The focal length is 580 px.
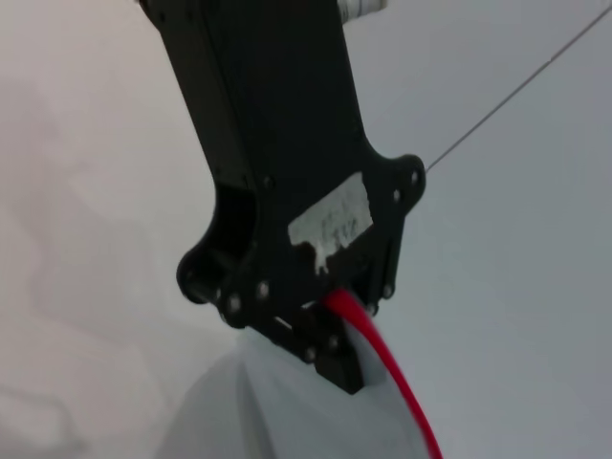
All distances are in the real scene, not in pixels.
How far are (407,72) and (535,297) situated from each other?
16.3 cm

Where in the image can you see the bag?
(286, 411)

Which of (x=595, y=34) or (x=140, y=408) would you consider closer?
(x=140, y=408)

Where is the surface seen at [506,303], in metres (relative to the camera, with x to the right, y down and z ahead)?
(0.109, 0.041, 0.328)

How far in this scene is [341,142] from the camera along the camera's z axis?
13.9cm

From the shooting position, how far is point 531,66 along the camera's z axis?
0.391m

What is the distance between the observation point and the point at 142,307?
0.261m

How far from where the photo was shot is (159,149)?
0.293m

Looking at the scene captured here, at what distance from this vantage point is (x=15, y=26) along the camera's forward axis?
0.978 feet

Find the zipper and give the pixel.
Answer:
(402, 382)

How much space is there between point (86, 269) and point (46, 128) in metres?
0.075

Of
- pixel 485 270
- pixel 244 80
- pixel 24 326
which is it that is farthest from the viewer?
pixel 485 270

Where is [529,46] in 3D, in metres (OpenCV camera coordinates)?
(0.147, -0.125, 0.397)

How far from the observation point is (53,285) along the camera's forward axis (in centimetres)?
25.3

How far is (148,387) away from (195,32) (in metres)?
0.176

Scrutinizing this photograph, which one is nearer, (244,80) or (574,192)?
(244,80)

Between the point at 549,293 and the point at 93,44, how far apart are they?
0.929 feet

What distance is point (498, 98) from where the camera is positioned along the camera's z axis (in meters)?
0.380

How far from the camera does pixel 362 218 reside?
0.149m
